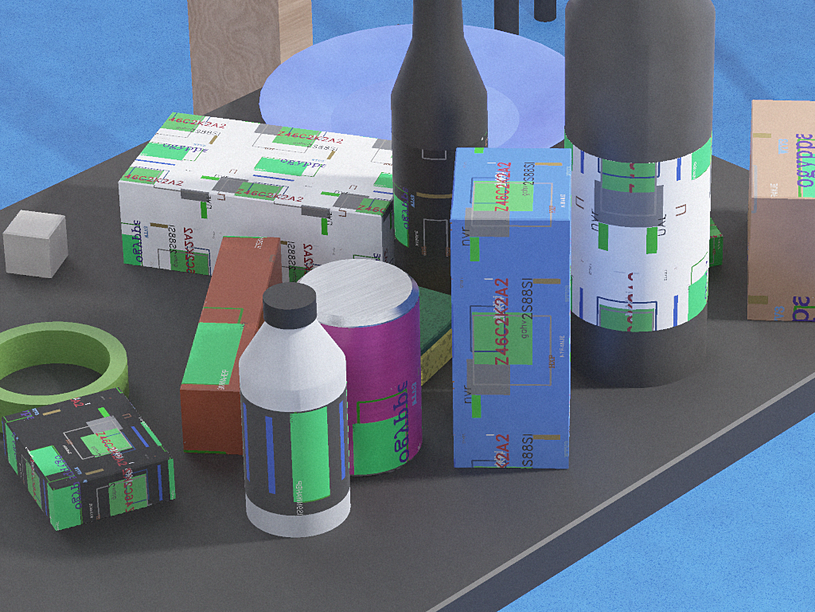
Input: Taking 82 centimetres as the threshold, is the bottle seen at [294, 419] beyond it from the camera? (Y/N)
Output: Y
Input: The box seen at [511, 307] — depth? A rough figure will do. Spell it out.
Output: two hundred one centimetres
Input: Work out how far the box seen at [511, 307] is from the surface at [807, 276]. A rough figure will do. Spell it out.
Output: twenty-six centimetres
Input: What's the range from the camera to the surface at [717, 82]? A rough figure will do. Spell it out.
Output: four hundred twenty-three centimetres
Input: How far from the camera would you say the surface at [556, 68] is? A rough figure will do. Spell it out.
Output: two hundred forty-seven centimetres
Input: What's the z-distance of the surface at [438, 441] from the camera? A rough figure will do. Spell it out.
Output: two hundred ten centimetres
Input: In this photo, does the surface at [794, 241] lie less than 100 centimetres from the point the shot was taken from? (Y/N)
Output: N
